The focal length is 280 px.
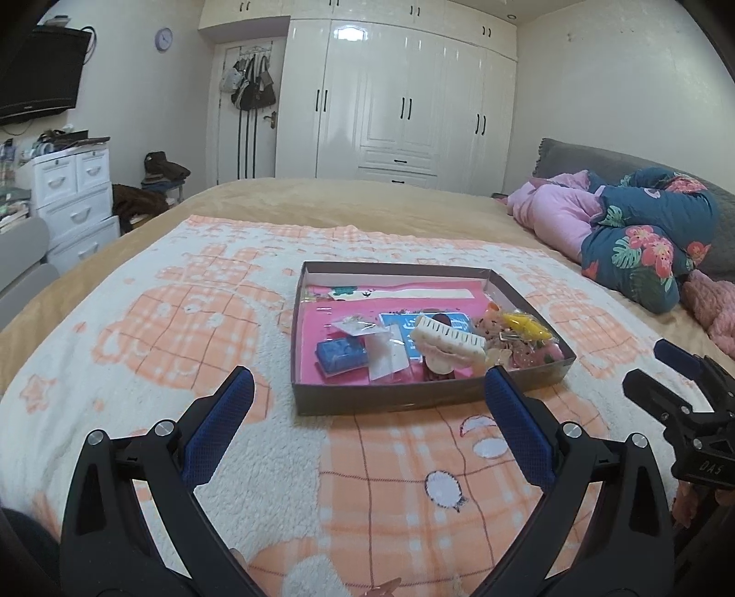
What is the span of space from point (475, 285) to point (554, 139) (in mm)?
2407

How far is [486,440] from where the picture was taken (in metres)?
0.201

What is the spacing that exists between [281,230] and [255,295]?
295 mm

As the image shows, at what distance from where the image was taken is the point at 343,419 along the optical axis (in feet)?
0.706

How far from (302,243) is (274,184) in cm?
97.0

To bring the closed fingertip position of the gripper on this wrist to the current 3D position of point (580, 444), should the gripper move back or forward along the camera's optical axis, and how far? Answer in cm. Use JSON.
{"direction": "back", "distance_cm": 7.9}

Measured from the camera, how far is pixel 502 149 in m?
2.492

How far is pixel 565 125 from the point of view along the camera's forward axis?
1626 millimetres

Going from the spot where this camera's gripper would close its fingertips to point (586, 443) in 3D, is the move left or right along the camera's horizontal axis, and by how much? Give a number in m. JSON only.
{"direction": "right", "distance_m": 0.060}

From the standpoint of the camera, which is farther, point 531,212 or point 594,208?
point 531,212

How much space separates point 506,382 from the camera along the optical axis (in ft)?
0.302

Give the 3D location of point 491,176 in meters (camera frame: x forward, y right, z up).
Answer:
(2.631, 1.323, 1.236)

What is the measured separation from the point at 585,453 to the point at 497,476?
0.160m

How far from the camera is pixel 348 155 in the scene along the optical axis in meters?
2.446

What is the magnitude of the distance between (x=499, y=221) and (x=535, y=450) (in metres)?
1.192

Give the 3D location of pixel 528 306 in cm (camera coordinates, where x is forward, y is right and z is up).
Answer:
(34.9, 22.6, -1.9)

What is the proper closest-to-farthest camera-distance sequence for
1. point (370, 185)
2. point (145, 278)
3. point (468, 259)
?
point (145, 278) < point (468, 259) < point (370, 185)

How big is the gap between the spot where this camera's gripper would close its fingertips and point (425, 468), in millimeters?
113

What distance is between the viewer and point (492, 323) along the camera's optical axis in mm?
317

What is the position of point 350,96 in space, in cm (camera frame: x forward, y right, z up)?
(216.4, -15.4, 181.2)

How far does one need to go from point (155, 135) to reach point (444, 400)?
106.62 inches

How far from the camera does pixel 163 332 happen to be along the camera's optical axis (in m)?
0.265

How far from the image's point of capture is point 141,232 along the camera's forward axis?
1.832 feet

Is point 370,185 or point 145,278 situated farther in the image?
point 370,185

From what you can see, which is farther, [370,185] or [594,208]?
[370,185]

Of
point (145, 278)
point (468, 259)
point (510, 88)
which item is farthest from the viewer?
point (510, 88)

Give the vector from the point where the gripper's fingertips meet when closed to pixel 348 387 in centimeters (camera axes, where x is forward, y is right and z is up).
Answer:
(7.2, -1.3, -3.6)
